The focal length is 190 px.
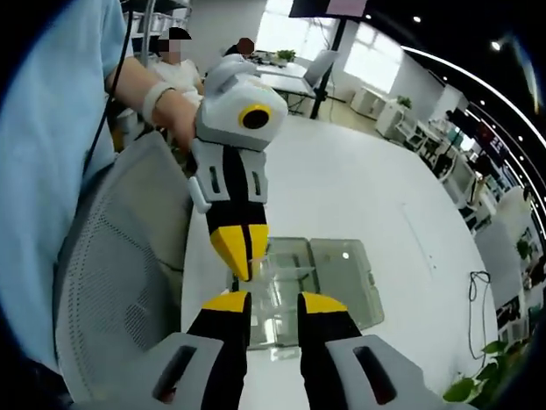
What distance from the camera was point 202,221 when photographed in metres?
0.320

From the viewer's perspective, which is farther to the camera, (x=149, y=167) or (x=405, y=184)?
(x=405, y=184)

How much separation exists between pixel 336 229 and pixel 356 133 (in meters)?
0.639

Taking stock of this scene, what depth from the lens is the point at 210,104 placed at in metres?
0.134

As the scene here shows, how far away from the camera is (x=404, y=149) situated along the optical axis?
2.891ft

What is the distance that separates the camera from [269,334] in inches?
8.50

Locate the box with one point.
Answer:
[341, 273]

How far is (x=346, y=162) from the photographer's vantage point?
0.560 m

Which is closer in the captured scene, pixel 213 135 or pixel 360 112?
pixel 213 135

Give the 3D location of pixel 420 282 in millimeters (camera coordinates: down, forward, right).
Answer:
(180, 308, 349)

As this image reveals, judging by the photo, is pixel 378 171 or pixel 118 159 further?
pixel 378 171

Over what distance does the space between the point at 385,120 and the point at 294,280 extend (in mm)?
3797

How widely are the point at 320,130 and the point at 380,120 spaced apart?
3.331 meters

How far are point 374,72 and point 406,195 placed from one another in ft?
15.893

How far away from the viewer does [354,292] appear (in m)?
0.255

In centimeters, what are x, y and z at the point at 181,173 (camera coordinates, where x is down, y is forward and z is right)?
(-6.2, 32.5, -17.6)

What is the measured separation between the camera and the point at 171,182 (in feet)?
0.974

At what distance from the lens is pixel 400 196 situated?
1.687 feet
